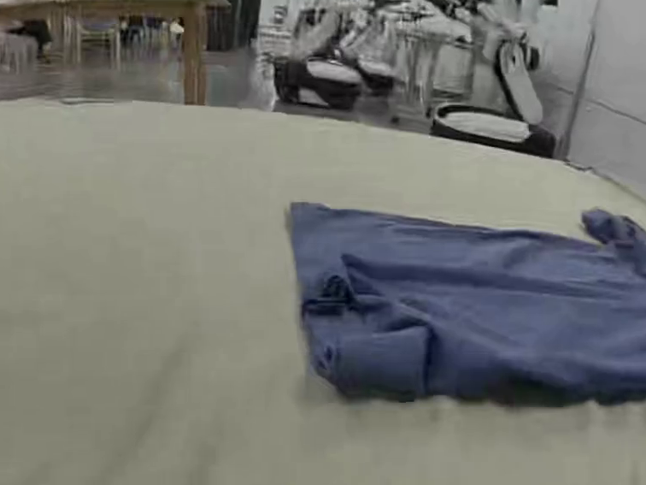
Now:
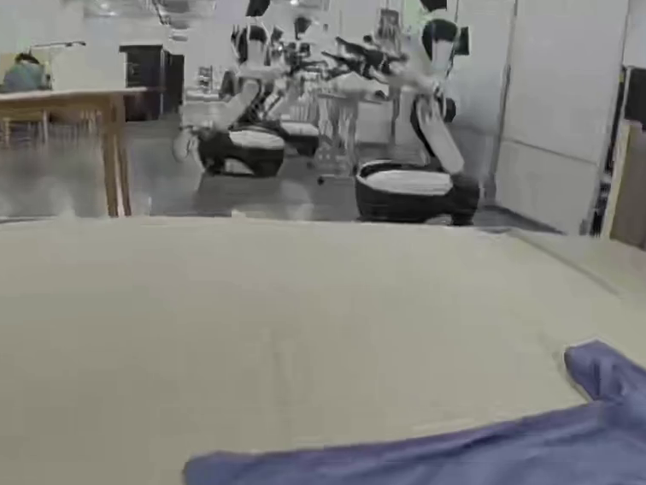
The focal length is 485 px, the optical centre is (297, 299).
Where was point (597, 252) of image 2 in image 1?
out of view
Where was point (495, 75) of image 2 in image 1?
[579, 35]
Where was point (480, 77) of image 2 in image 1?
[565, 35]
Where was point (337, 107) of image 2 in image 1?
[417, 49]
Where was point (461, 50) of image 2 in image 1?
[550, 0]
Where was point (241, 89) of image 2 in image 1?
[321, 20]
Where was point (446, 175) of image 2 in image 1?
[524, 124]
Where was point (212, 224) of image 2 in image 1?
[298, 119]
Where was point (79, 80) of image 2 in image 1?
out of view
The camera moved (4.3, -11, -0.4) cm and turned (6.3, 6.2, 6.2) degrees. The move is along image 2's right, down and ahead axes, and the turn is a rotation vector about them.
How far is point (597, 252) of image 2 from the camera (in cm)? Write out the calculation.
Same point in image 1: out of view, so can't triangulate
Depth: about 113.3 cm
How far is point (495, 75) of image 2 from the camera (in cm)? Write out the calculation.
Same point in image 1: (579, 35)
Lens distortion: too large to triangulate
Depth: about 329.8 cm
